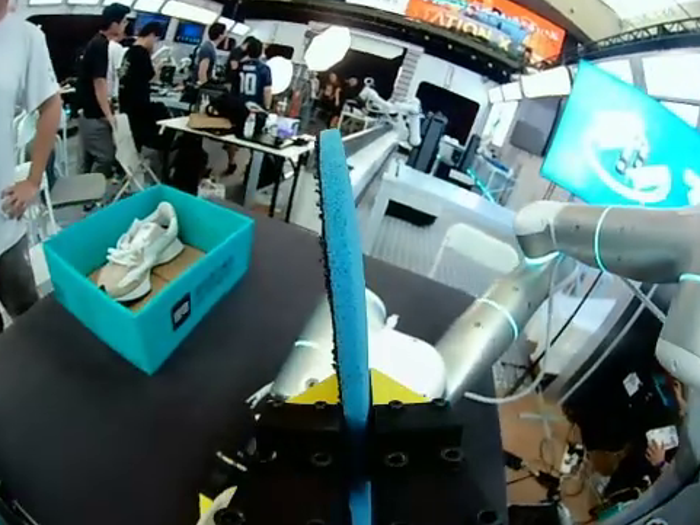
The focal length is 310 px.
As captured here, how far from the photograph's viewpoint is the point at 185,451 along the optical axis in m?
0.330

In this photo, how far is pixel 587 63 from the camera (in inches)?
34.36

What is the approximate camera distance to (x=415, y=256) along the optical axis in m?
2.850

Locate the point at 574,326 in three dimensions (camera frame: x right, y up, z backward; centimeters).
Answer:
(136.8, -40.8, -149.7)

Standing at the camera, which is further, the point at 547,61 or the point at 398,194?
the point at 547,61

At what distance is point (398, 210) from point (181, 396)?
10.220 ft

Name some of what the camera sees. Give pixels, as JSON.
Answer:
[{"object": "insole", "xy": [344, 291]}]

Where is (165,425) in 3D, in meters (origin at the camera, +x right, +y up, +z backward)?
(-0.275, -0.242, -0.349)

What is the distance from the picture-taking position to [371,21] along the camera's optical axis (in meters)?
5.262

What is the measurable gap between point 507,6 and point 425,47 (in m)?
2.162

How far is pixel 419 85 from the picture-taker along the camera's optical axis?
5.936 meters

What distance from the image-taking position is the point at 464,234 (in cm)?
146.0

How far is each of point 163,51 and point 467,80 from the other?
611.8 centimetres

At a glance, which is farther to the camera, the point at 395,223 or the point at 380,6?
the point at 380,6

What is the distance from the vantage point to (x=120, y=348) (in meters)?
0.395

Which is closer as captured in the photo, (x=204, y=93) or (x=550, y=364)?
(x=550, y=364)

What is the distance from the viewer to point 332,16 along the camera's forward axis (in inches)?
208.44

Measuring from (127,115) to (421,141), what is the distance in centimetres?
300.1
